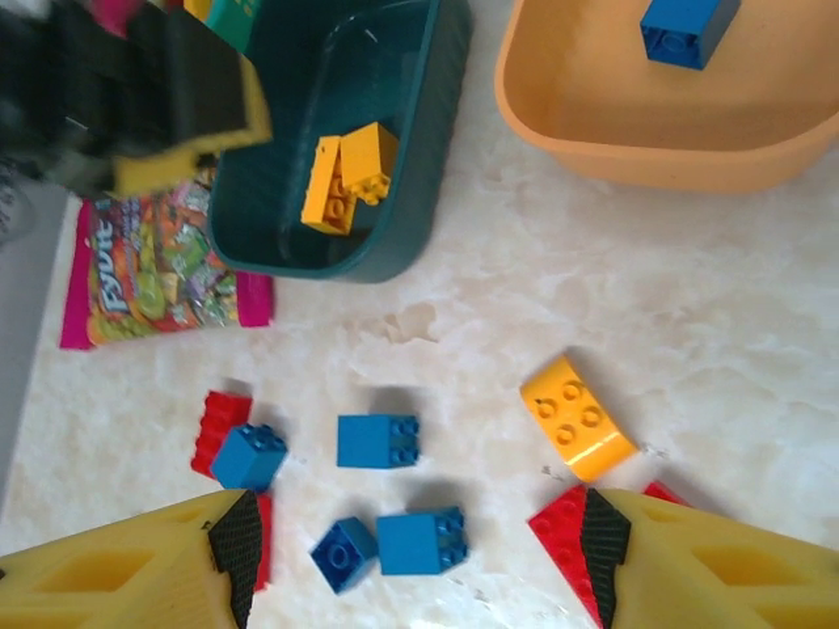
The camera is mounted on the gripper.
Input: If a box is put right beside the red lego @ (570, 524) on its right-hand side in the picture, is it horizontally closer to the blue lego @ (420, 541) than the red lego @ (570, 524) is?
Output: No.
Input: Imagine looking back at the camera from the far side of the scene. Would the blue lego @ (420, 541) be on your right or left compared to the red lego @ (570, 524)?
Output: Right.
